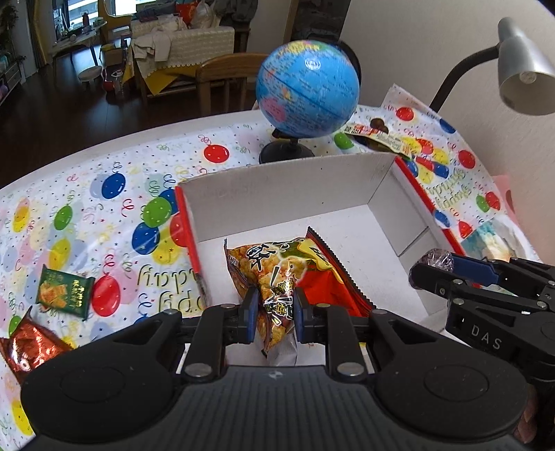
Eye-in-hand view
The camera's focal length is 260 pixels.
I want to know how far point (334,201) is from the camera. Tell me briefly.
14.1 inches from the camera.
What distance is there between point (270,263) and point (346,236)? Tell me briefly.
Somewhere around 8.9 inches.
How far apart are point (252,222) and point (334,201) in real space, point to point? Tell me briefly.
Best guess: 4.7 inches.
Which of point (270,263) and point (346,236) is the camera farther from? Answer in a sentence.
It's point (346,236).
Depth difference? point (447,109) vs. point (252,222). Answer in a sentence.
The gap is 10.1 inches.
How far is point (63,237) from where the picture was taken? Tell me briefly.
11.2 inches from the camera.
How far from the camera would you say point (334,122) is? Answer in a sentence.
It's 11.7 inches away.
How far are point (63,237) and point (334,122) from each other? Tell me briefly.
roughly 16.0 inches
